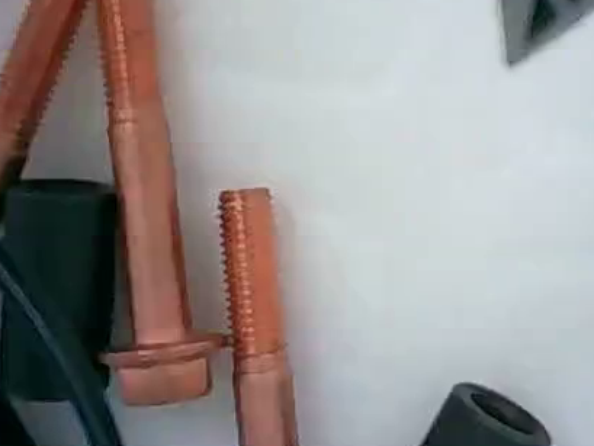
What depth does the camera see the spot at pixel x=389, y=369 at?
1) 4 centimetres
2) 29 centimetres
3) 15 centimetres
4) 8 centimetres
3) 15 centimetres
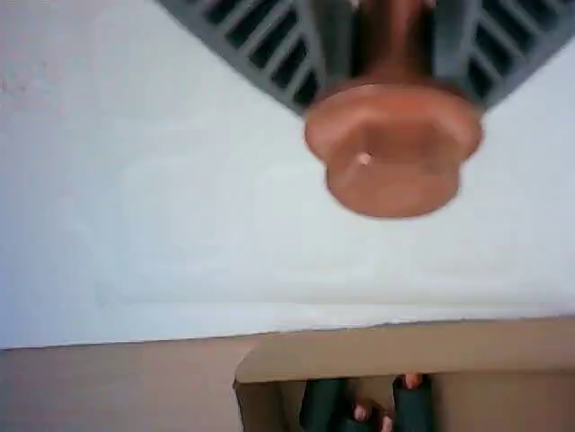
What depth does the camera see the spot at pixel x=154, y=40 at?
1) 29 centimetres
2) 53 centimetres
1) 29 centimetres
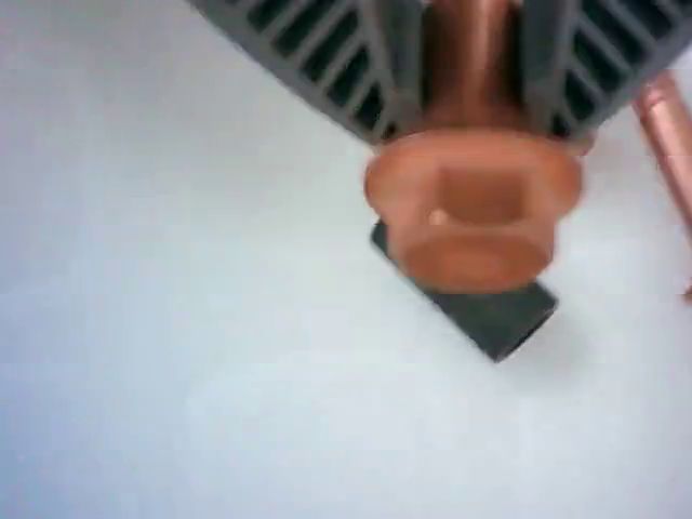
What depth does the camera see the held bolt at x=470, y=205 at?
1) 7 centimetres
2) 12 centimetres
3) 22 centimetres
4) 4 centimetres
1) 7 centimetres
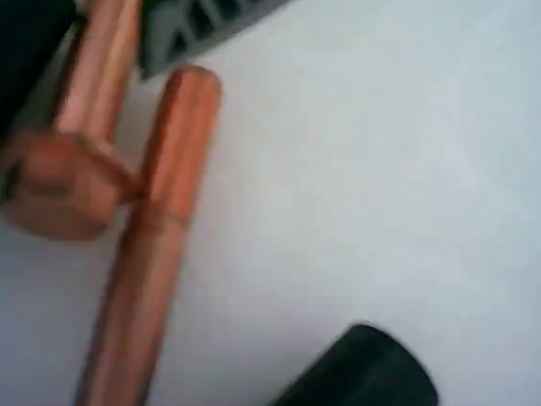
What depth does the camera see the spot at pixel x=405, y=1 at?
1) 16 centimetres
2) 35 centimetres
3) 23 centimetres
4) 10 centimetres
1) 16 centimetres
